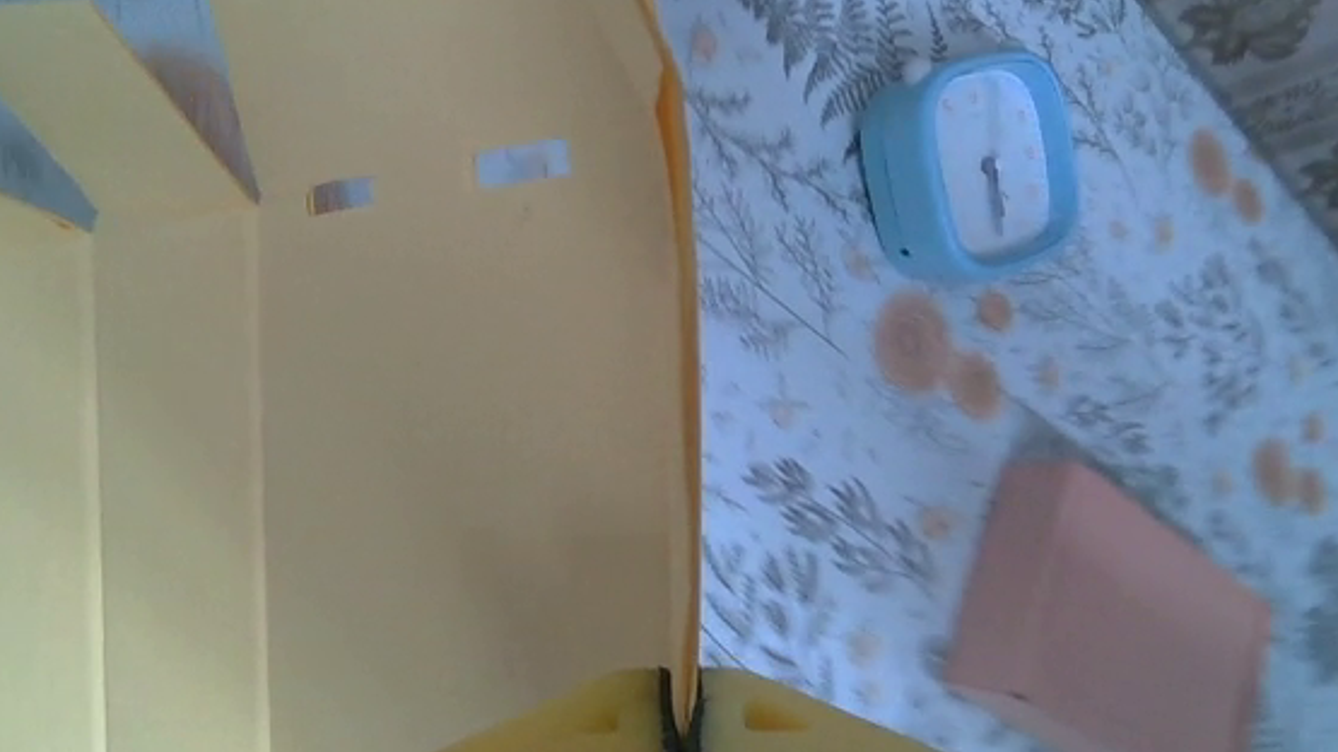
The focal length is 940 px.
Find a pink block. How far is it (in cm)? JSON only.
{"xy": [1105, 637], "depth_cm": 38.8}
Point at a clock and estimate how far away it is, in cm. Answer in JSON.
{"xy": [967, 141], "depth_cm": 39.0}
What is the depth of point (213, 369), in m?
0.188
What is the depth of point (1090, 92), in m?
0.491
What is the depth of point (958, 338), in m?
0.423
